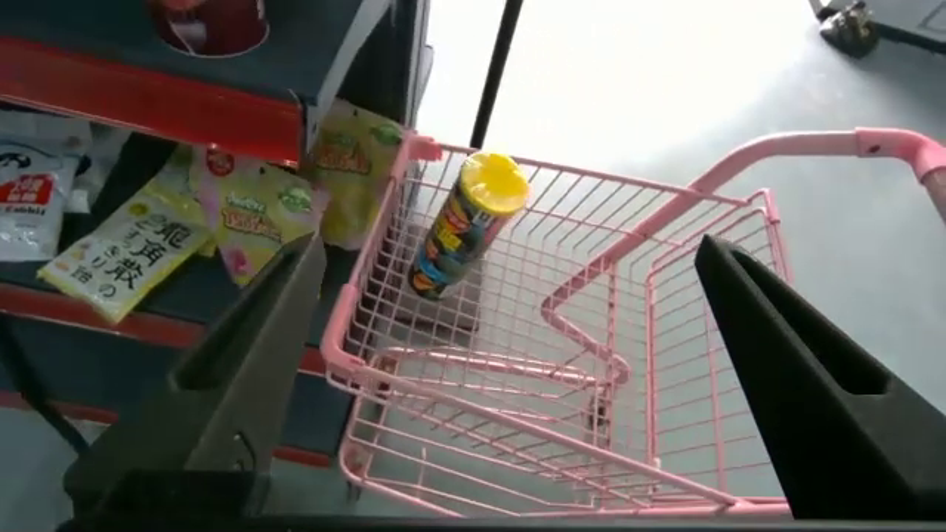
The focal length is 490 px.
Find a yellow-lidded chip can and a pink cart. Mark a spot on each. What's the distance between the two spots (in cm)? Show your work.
Yellow-lidded chip can: at (488, 197), depth ≈ 44.9 cm
Pink cart: at (550, 401), depth ≈ 117.4 cm
Gap in the image plane ≈ 42.9 cm
Depth gap = 117.4 - 44.9 = 72.5 cm
Distance = √(gap in the image plane² + depth gap²) = √(42.9² + 72.5²) = 84.2 cm
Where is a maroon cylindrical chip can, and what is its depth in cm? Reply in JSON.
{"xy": [215, 28], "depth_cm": 28.4}
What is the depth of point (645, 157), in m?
1.898
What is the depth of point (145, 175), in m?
0.727
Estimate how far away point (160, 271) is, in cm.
63.1
